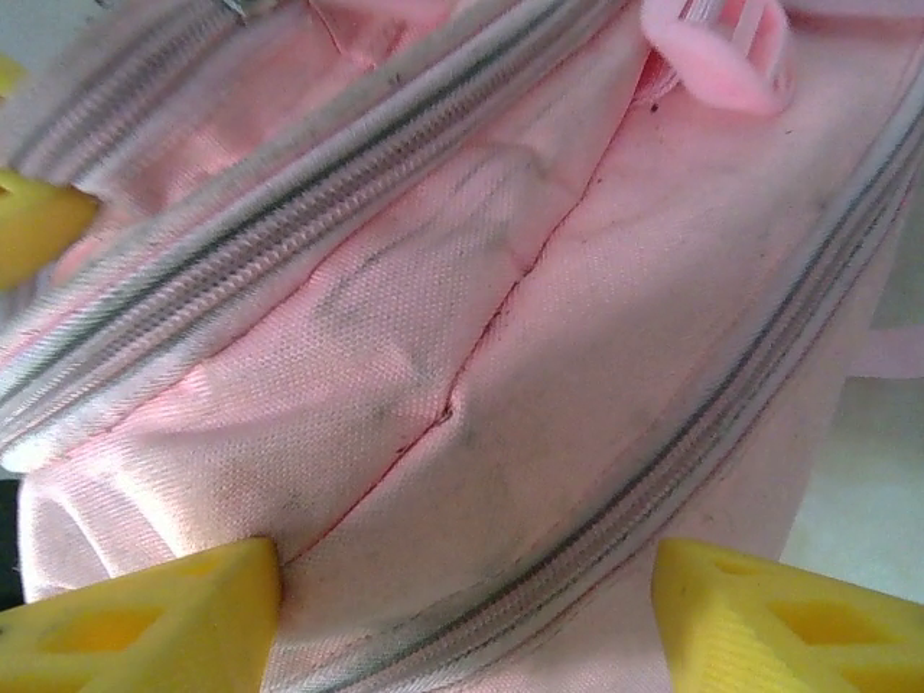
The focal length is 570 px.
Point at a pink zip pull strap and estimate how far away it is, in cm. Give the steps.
Pixel: (726, 46)
Edge pixels: (664, 57), (789, 57)
Size in the image = 789 - 664 = 125 px
Actual size: about 2.6 cm
Depth = focal length * actual size / size in the image = 570 * 2.6 / 125 = 11.9 cm
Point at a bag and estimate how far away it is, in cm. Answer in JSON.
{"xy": [448, 303], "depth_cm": 9.7}
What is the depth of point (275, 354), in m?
0.09
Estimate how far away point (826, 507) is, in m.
0.20
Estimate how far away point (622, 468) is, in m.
0.11
